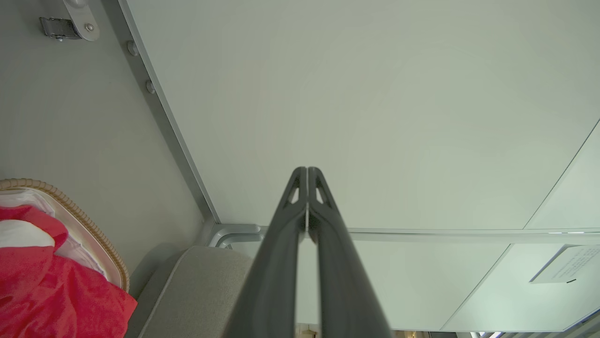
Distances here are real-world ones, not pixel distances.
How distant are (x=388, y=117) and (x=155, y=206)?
70.1 centimetres

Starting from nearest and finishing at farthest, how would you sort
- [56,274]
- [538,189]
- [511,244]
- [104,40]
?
[56,274] < [104,40] < [538,189] < [511,244]

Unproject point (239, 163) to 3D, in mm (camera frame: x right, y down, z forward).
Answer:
(-192, 8, 713)

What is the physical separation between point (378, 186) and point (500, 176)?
1.148 feet

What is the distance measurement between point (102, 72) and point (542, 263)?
164.1 cm

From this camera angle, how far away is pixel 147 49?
0.537 meters

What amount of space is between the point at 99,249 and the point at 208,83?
416 millimetres

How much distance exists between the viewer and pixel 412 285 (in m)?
1.043

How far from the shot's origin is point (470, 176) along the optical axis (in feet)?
2.171

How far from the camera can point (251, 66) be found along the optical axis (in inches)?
21.30

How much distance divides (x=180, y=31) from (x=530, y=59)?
0.773m

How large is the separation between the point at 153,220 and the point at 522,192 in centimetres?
111.9

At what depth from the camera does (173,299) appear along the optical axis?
0.548 meters

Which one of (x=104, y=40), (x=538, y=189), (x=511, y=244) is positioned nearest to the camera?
(x=104, y=40)

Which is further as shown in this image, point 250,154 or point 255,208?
point 255,208

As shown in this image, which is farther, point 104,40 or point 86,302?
point 104,40

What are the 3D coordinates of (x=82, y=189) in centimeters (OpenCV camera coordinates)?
(-45.7, 6.1, 45.4)

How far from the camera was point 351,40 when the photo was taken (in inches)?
19.22

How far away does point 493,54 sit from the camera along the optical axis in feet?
1.539

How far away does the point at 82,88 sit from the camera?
1.498ft

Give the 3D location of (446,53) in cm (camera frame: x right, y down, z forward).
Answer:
(31.1, -23.0, 48.1)

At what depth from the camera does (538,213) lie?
74.7 centimetres

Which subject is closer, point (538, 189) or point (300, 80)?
point (300, 80)
